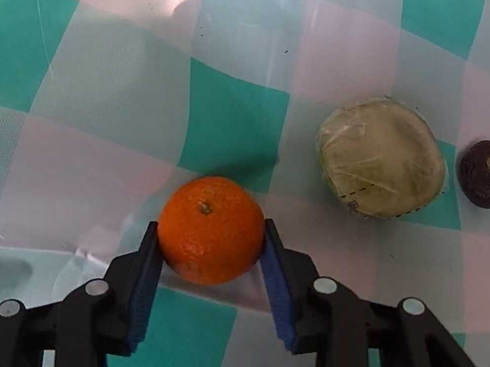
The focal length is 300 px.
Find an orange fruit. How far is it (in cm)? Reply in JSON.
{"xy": [209, 233], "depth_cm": 9.9}
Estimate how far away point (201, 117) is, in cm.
12.3
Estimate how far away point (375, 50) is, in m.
0.143
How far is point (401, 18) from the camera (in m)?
0.136
